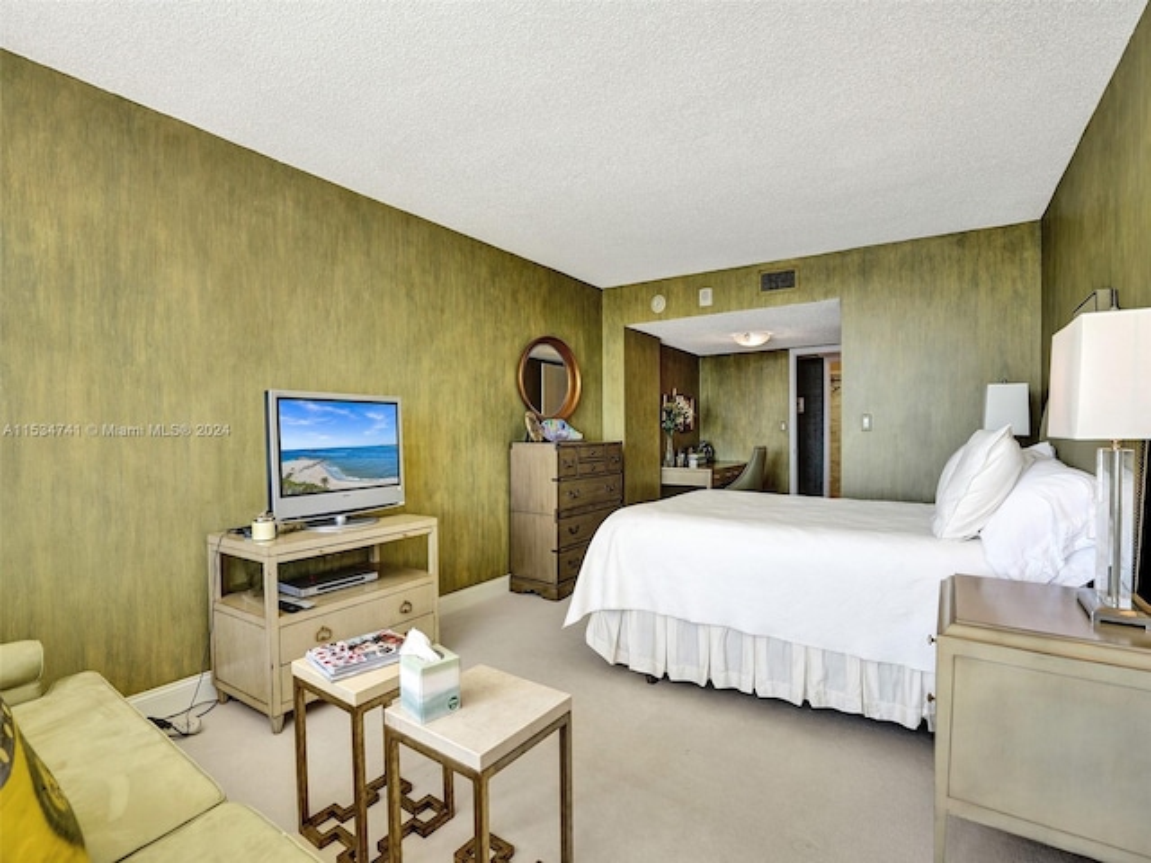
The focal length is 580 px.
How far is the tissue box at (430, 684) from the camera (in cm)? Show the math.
Endpoints: (433, 646), (433, 720)
Actual span ~ 17.5 cm
Span in the image = 720 - 646 = 74 px
Distance from the camera = focal length * actual span / span in the image = 580 * 17.5 / 74 = 137.2 cm
